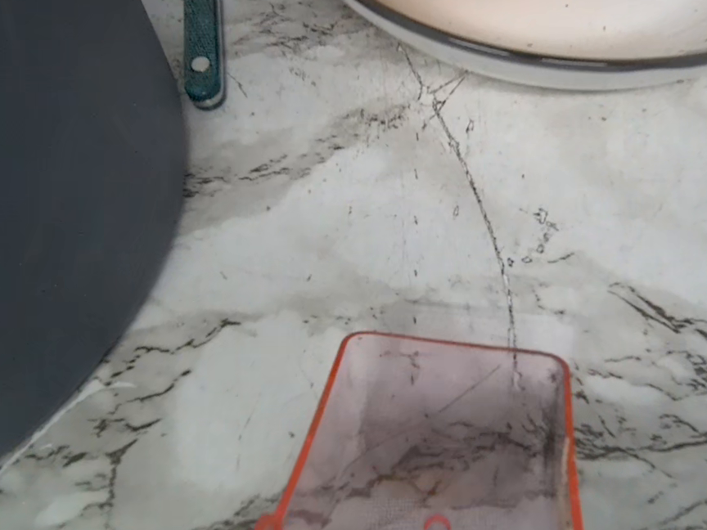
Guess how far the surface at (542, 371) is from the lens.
Approx. 5.4 inches
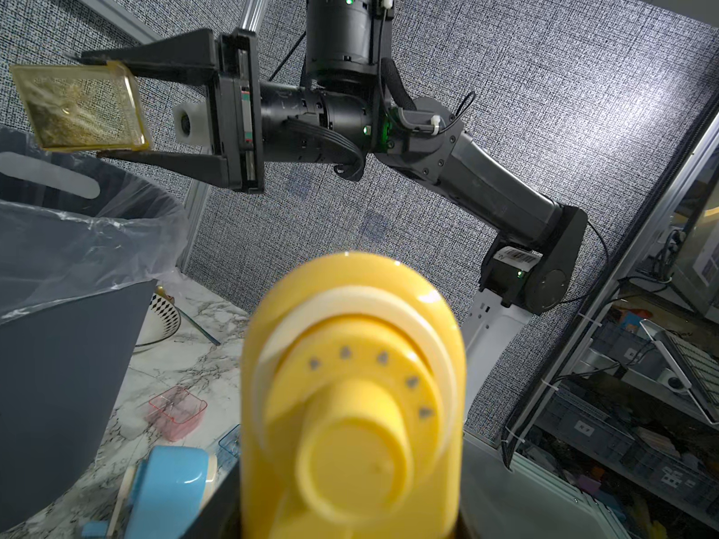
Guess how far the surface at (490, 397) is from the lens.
Approx. 29.3 inches
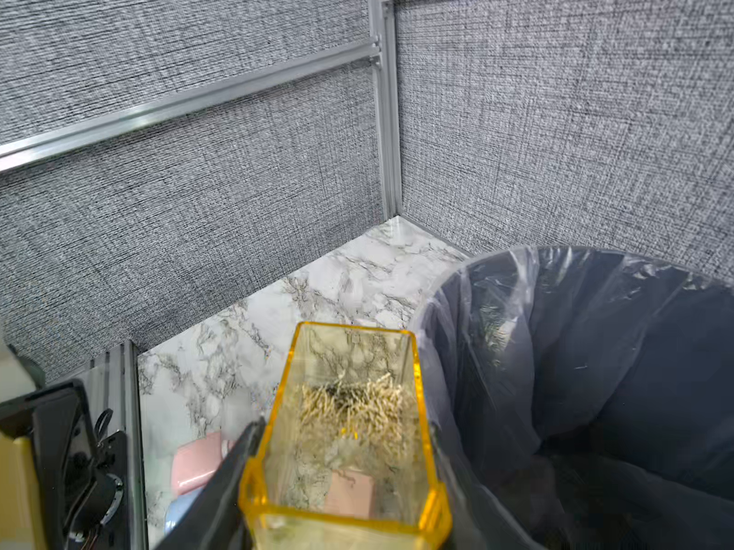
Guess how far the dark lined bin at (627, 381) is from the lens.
Approx. 11.2 inches
